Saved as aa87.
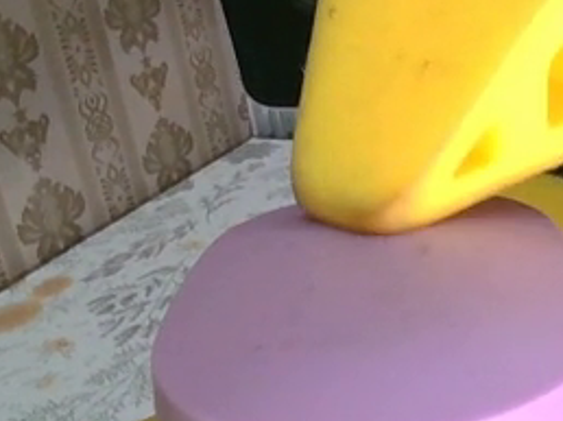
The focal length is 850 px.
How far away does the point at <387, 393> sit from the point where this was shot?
about 6.1 centimetres

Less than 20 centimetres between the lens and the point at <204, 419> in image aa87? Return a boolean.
true

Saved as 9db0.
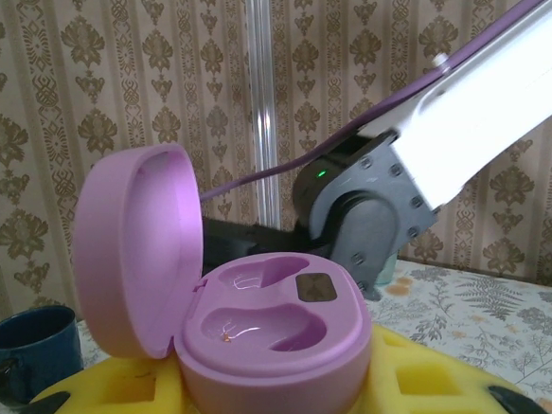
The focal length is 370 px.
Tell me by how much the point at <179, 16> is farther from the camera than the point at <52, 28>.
about 18.2 centimetres

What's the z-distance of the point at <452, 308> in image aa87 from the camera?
about 7.0 centimetres

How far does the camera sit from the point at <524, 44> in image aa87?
about 7.7 centimetres

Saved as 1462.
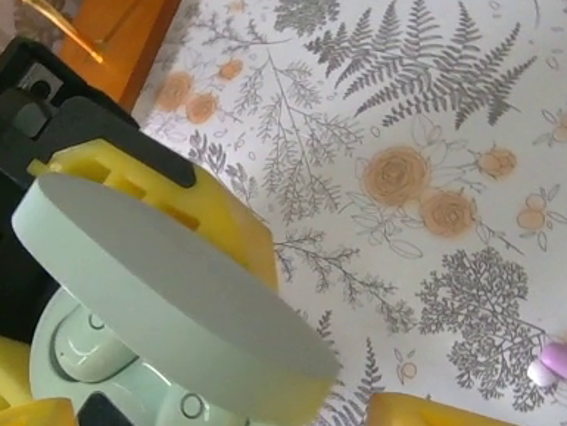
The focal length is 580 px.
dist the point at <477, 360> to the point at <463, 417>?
about 23.7 centimetres

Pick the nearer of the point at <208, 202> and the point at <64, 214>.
the point at <64, 214>

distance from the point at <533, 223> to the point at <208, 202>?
about 24.8 centimetres

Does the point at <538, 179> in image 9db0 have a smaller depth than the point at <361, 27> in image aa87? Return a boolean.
false

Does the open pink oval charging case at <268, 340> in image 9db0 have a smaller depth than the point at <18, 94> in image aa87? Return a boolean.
true

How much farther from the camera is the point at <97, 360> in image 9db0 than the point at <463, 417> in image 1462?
40.0 centimetres

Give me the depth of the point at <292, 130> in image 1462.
about 41.3 centimetres

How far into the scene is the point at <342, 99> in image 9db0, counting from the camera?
about 81.7 centimetres

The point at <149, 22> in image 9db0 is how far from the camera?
about 65.8 centimetres

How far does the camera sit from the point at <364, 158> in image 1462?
about 37.8 centimetres

